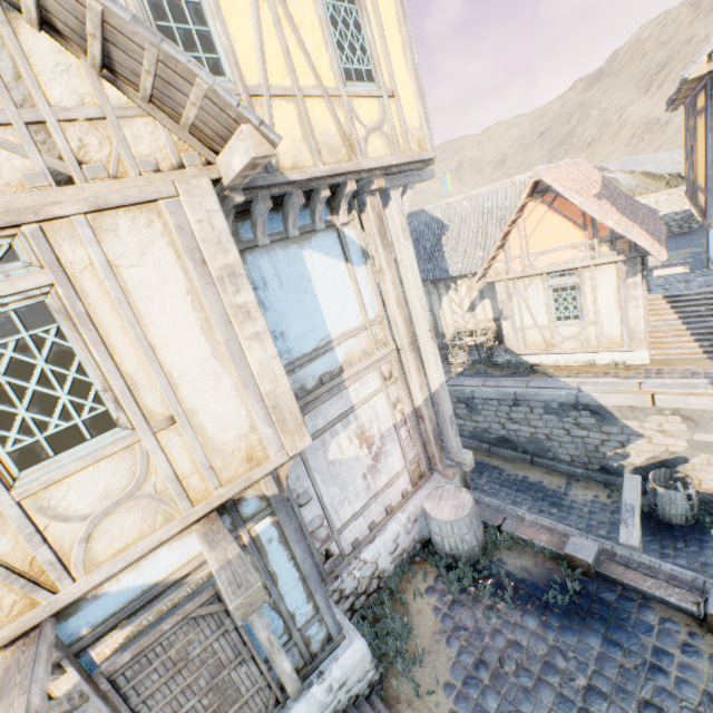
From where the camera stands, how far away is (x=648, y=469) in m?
10.4

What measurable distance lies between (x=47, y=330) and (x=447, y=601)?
6763 mm

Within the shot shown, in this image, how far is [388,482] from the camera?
6797mm

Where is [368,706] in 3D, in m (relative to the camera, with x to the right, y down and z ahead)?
(0.16, 4.75, 4.84)

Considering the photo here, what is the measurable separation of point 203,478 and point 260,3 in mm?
5429

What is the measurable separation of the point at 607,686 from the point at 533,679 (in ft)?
2.84

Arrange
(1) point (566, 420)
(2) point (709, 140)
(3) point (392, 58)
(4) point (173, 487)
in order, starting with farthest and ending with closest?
(1) point (566, 420) → (2) point (709, 140) → (3) point (392, 58) → (4) point (173, 487)

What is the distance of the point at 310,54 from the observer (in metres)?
4.67

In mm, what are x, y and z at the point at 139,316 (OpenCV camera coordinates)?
(-1907, -348, 3137)

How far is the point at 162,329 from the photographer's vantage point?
3.25m

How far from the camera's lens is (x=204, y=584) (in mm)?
3803

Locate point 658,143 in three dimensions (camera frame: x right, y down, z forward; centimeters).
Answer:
(5282, -3725, 6225)

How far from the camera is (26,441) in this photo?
276cm

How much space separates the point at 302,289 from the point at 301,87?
2.57m

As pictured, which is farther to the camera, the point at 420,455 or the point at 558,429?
the point at 558,429

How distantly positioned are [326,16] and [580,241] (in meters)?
9.13

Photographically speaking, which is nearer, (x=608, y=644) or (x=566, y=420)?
(x=608, y=644)

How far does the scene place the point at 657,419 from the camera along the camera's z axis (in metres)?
9.73

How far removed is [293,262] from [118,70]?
2.74m

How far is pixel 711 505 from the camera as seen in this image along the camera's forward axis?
9656 millimetres

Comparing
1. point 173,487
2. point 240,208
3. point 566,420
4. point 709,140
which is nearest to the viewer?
point 173,487

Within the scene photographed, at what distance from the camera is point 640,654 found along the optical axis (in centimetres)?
470

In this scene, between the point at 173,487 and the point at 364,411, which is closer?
the point at 173,487
